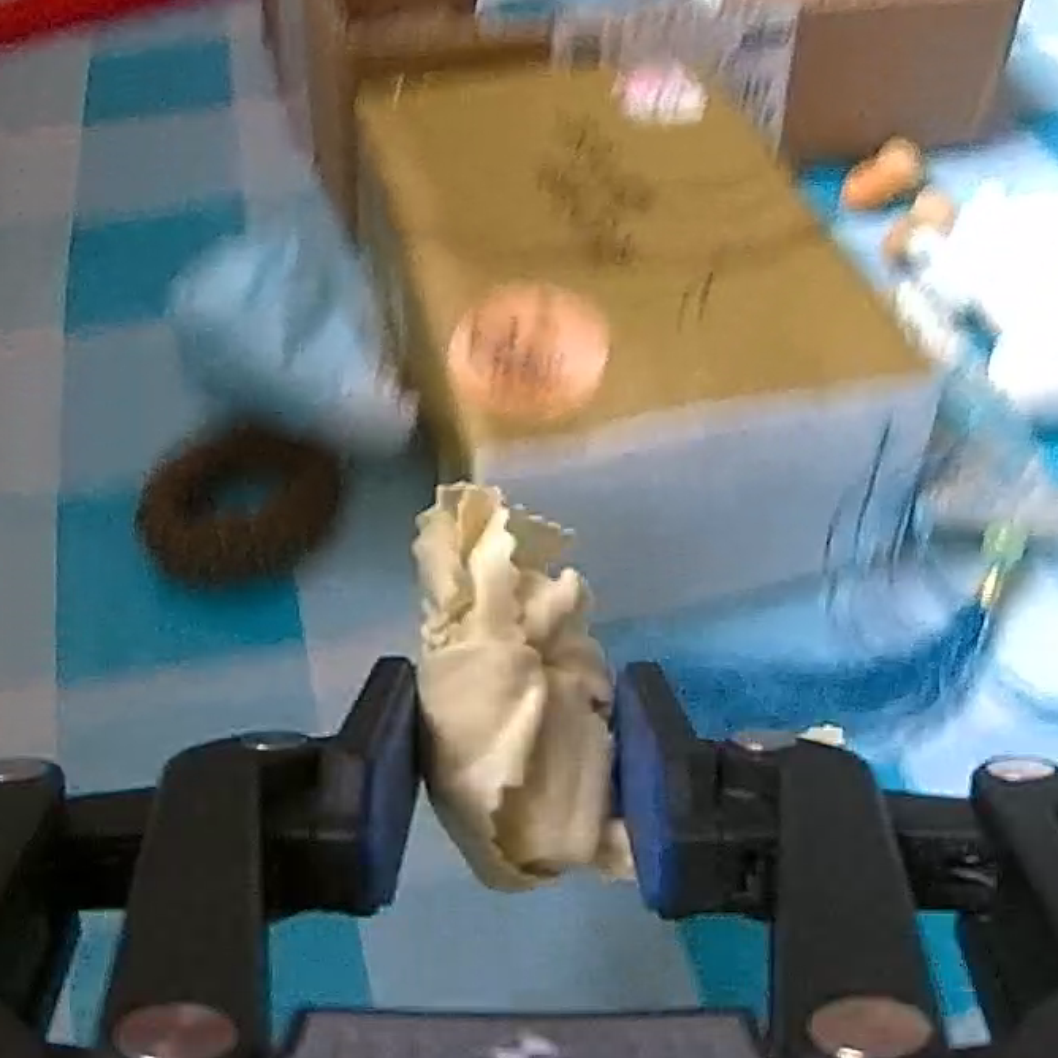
Q: Sweeping your eyes right to left across the picture, which one do you see second, the round orange sticker at x=531, y=349 or the brown scrunchie at x=197, y=534?
[a] the round orange sticker
[b] the brown scrunchie
A: b
Q: Of the two ends of the x-interval covering the round orange sticker at x=531, y=349 and the brown scrunchie at x=197, y=534, which, right or left, is set by the round orange sticker at x=531, y=349?
[a] right
[b] left
A: a
